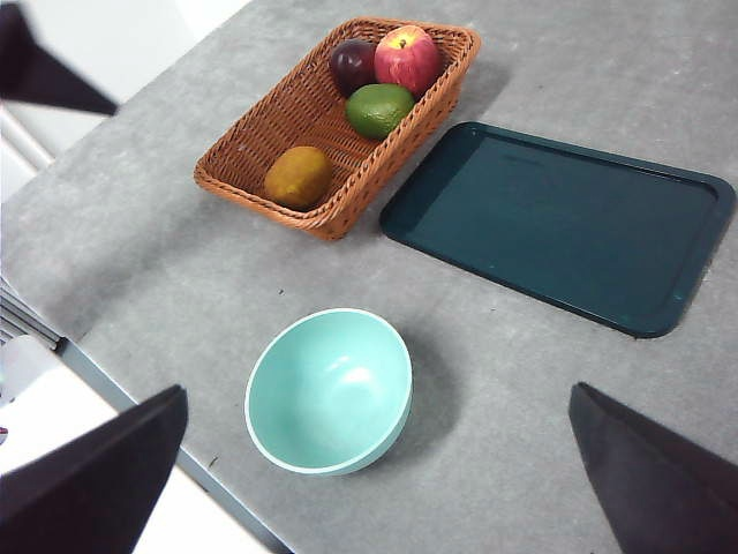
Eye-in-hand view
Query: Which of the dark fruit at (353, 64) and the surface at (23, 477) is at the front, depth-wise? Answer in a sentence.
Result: The surface at (23, 477) is the nearer one.
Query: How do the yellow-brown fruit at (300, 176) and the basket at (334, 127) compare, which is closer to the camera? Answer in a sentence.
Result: That's the yellow-brown fruit.
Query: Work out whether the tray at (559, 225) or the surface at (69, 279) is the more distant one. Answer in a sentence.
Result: I think the surface at (69, 279).
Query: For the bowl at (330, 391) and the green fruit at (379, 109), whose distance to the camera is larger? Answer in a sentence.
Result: I'd go with the green fruit.
